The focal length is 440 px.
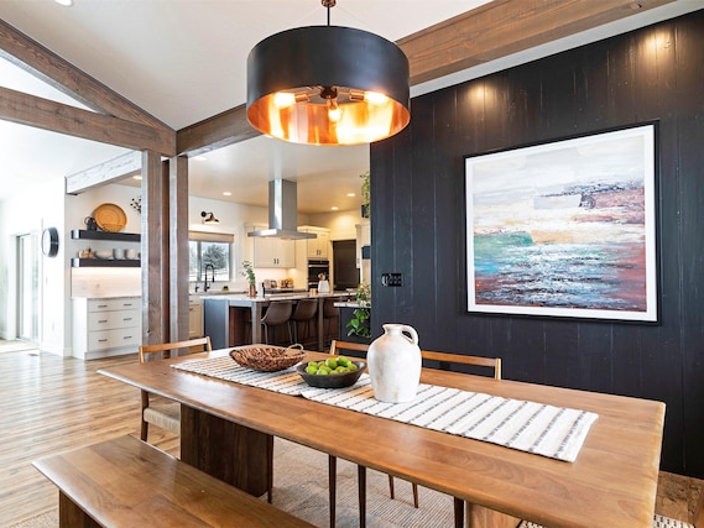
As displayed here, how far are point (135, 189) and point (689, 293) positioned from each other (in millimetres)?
7420

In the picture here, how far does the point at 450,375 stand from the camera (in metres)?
2.01

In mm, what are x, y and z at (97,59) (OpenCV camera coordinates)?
(-2072, -1659, 3569)

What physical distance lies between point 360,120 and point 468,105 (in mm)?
1719

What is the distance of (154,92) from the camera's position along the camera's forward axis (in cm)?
383

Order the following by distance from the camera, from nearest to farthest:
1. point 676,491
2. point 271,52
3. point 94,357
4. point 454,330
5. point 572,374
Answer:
point 271,52, point 676,491, point 572,374, point 454,330, point 94,357

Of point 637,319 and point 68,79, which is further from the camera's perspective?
point 68,79

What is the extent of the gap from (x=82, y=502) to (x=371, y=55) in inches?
67.3

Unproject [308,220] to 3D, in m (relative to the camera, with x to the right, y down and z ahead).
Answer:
(-0.99, -0.98, 10.00)

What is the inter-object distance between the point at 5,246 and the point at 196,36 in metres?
7.67

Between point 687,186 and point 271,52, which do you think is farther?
point 687,186

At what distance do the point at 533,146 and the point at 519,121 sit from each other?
216mm

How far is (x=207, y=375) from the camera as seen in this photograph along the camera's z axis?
6.53 feet

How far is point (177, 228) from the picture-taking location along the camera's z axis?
14.5 ft

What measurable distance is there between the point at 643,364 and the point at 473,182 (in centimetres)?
155

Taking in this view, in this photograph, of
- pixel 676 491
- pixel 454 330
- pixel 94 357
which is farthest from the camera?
pixel 94 357

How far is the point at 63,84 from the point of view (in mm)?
3724

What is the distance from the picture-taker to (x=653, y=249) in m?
2.49

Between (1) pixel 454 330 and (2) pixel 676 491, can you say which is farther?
(1) pixel 454 330

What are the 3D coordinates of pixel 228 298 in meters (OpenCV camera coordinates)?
(-1.67, 0.47, 5.92)

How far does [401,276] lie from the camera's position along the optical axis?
3.58 metres

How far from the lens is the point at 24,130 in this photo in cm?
508

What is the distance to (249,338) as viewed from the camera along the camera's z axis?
6.19 metres
